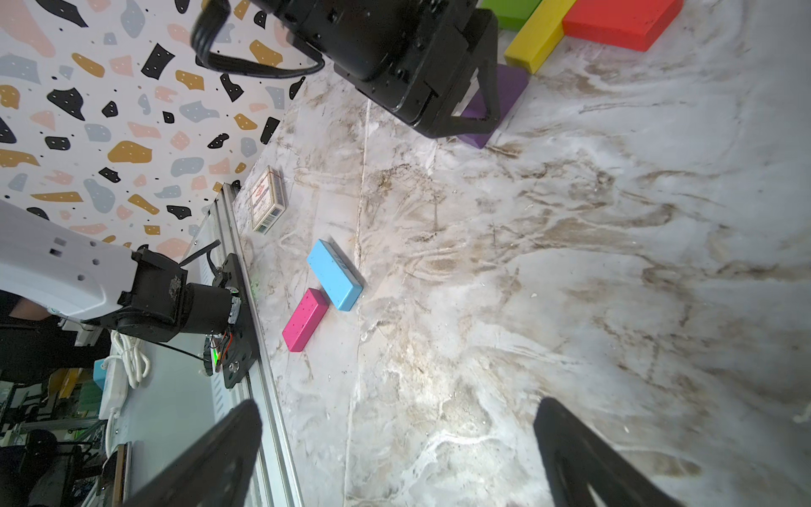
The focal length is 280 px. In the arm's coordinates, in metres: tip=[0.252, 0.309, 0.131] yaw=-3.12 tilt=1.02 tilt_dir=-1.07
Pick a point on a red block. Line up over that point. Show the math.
Red block: pixel (626, 23)
Spot straight below the gripper: (509, 399)
Offset right in the picture ≈ 0.108 m
Offset up in the picture ≈ 0.207 m
Picture right, in the arm's axes = (cos(yaw), sin(yaw)) = (cos(-3.12), sin(-3.12)) = (-1.000, -0.022)
Picture up, in the arm's axes = (-sin(yaw), cos(yaw)) = (0.022, -1.000)
Move = offset right · picture right + offset up · picture up = 0.108 · (-1.000, -0.022) + 0.207 · (0.022, -1.000) = (-0.103, -0.209) m
Target = tip + move = (0.252, 0.309) + (-0.103, -0.209) = (0.149, 0.100) m
Length of the move = √((-0.103)² + (-0.209)²) = 0.233 m
Lined up before the move (within 0.02 m)? 0.233 ≥ 0.02, so no
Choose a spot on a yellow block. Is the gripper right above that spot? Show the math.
Yellow block: pixel (533, 44)
Spot straight below the gripper: (509, 399)
Offset right in the picture ≈ 0.058 m
Offset up in the picture ≈ 0.233 m
Picture right, in the arm's axes = (cos(yaw), sin(yaw)) = (cos(-3.12), sin(-3.12)) = (-1.000, -0.022)
Picture up, in the arm's axes = (-sin(yaw), cos(yaw)) = (0.022, -1.000)
Move = offset right · picture right + offset up · picture up = 0.058 · (-1.000, -0.022) + 0.233 · (0.022, -1.000) = (-0.053, -0.234) m
Target = tip + move = (0.252, 0.309) + (-0.053, -0.234) = (0.199, 0.075) m
Length of the move = √((-0.053)² + (-0.234)²) = 0.240 m
Lined up (within 0.02 m)? 0.240 ≥ 0.02, so no
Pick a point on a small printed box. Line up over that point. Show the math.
Small printed box: pixel (268, 206)
Spot straight below the gripper: (509, 399)
Offset right in the picture ≈ -0.304 m
Offset up in the picture ≈ 0.223 m
Picture right, in the arm's axes = (cos(yaw), sin(yaw)) = (cos(-3.12), sin(-3.12)) = (-1.000, -0.022)
Picture up, in the arm's axes = (-sin(yaw), cos(yaw)) = (0.022, -1.000)
Move = offset right · picture right + offset up · picture up = -0.304 · (-1.000, -0.022) + 0.223 · (0.022, -1.000) = (0.309, -0.216) m
Target = tip + move = (0.252, 0.309) + (0.309, -0.216) = (0.561, 0.093) m
Length of the move = √(0.309² + (-0.216)²) = 0.377 m
Lined up before the move (within 0.02 m)? 0.377 ≥ 0.02, so no
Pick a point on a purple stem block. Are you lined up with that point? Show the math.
Purple stem block: pixel (511, 76)
Spot straight below the gripper: (509, 399)
Offset right in the picture ≈ 0.038 m
Offset up in the picture ≈ 0.215 m
Picture right, in the arm's axes = (cos(yaw), sin(yaw)) = (cos(-3.12), sin(-3.12)) = (-1.000, -0.022)
Picture up, in the arm's axes = (-sin(yaw), cos(yaw)) = (0.022, -1.000)
Move = offset right · picture right + offset up · picture up = 0.038 · (-1.000, -0.022) + 0.215 · (0.022, -1.000) = (-0.033, -0.216) m
Target = tip + move = (0.252, 0.309) + (-0.033, -0.216) = (0.219, 0.093) m
Length of the move = √((-0.033)² + (-0.216)²) = 0.219 m
Lined up (within 0.02 m)? 0.219 ≥ 0.02, so no
